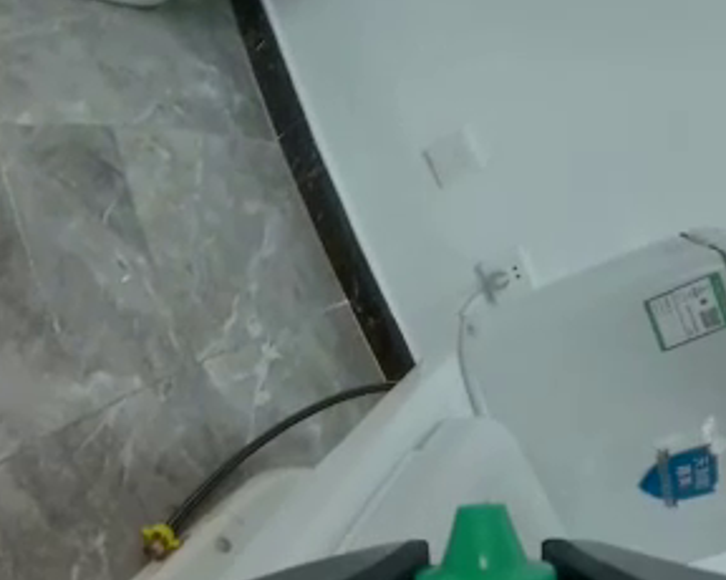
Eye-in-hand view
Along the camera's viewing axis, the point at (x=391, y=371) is 101 cm out.
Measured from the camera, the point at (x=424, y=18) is 82 cm away.
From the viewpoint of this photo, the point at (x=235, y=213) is 85 cm away.
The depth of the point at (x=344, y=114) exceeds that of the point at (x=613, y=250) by 31 cm.
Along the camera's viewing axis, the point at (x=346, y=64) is 95 cm out.
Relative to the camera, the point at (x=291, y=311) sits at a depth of 85 cm.
